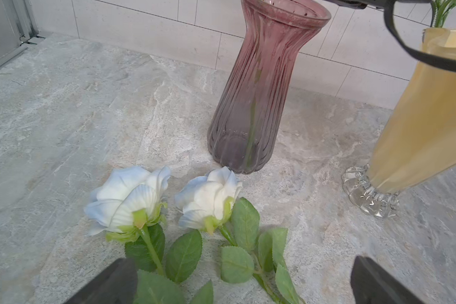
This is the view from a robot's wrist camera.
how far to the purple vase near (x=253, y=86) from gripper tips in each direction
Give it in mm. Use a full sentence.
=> From the current fingertip position, the purple vase near (x=253, y=86) is reached by moving 9 millimeters right, 6 millimeters up and 205 millimeters forward.
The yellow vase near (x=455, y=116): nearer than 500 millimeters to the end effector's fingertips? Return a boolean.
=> True
